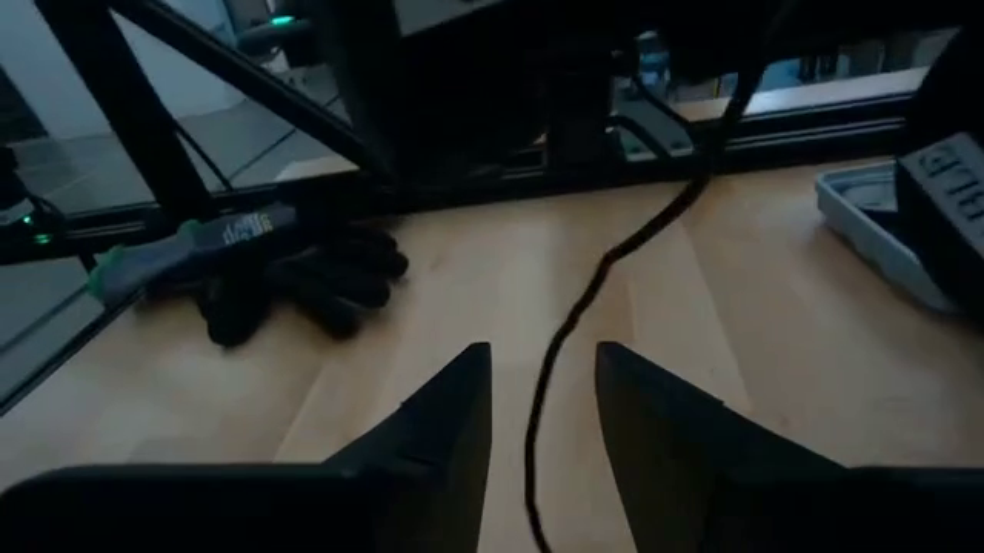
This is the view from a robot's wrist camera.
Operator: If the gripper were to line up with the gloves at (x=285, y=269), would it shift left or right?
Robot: For alignment with the gloves at (x=285, y=269), the direction of travel is left.
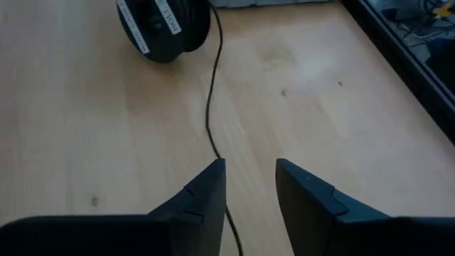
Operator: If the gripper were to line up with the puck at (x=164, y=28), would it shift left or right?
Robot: For alignment with the puck at (x=164, y=28), the direction of travel is left.
